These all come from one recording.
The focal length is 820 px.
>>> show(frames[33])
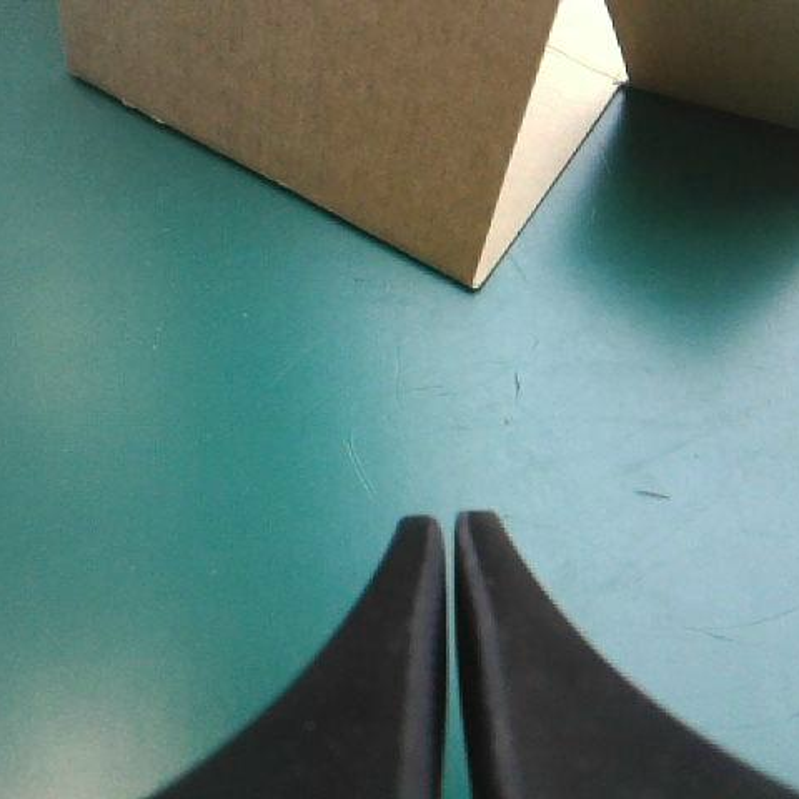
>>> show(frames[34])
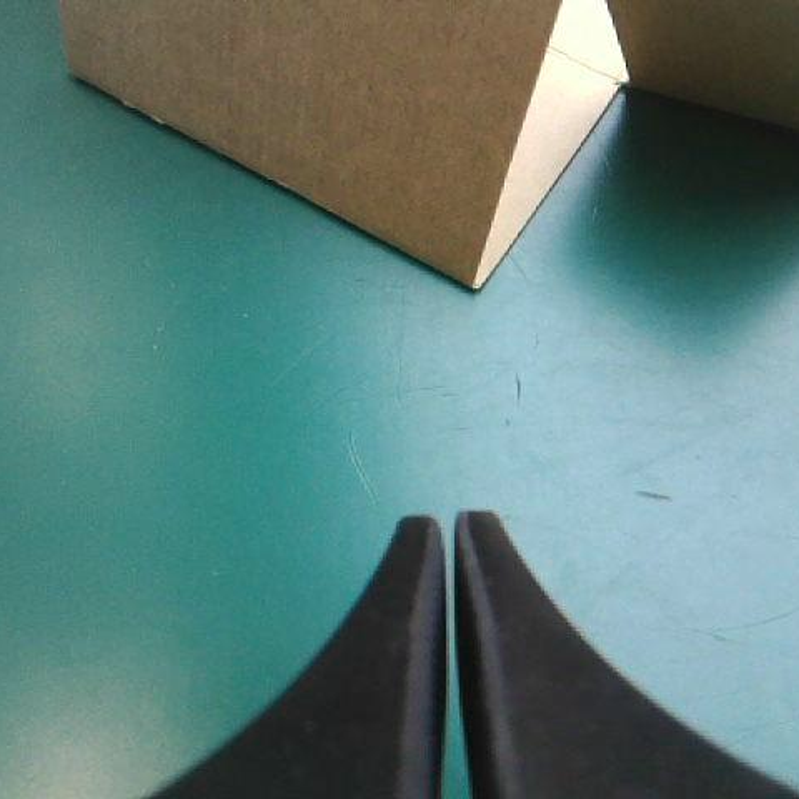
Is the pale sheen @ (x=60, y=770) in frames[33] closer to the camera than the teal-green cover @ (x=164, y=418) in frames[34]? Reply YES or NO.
YES.
